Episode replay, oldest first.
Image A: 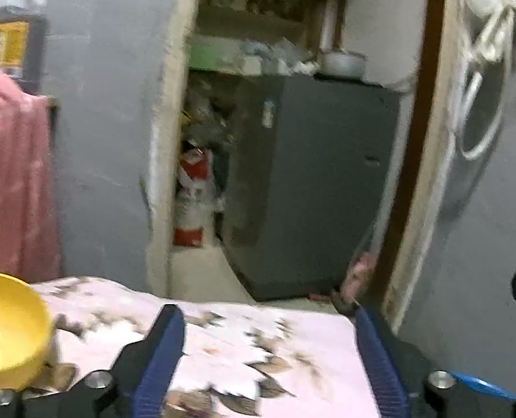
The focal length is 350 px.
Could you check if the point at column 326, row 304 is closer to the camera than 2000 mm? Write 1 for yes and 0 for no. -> 1
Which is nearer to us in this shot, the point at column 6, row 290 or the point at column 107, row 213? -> the point at column 6, row 290
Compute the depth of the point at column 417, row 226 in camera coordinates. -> 929 mm
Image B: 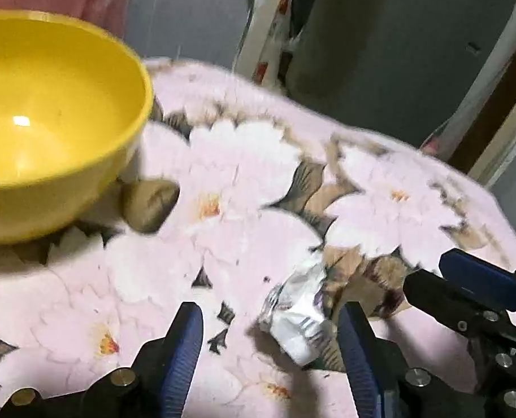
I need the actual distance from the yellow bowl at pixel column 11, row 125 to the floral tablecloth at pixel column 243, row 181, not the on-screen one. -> 147 mm
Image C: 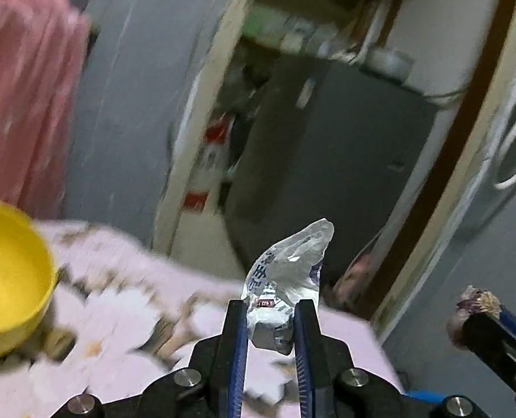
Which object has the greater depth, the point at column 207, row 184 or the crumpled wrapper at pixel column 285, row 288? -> the point at column 207, row 184
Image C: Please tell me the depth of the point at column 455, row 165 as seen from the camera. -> 850 mm
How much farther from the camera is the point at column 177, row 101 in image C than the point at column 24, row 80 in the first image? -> 180 mm
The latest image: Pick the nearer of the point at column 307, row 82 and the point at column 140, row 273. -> the point at column 140, row 273
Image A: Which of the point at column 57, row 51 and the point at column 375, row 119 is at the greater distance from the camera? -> the point at column 375, row 119
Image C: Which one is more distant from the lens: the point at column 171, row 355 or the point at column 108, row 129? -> the point at column 108, row 129
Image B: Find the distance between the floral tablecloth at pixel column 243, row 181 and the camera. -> 191 mm
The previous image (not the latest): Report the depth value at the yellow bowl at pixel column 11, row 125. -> 166 mm
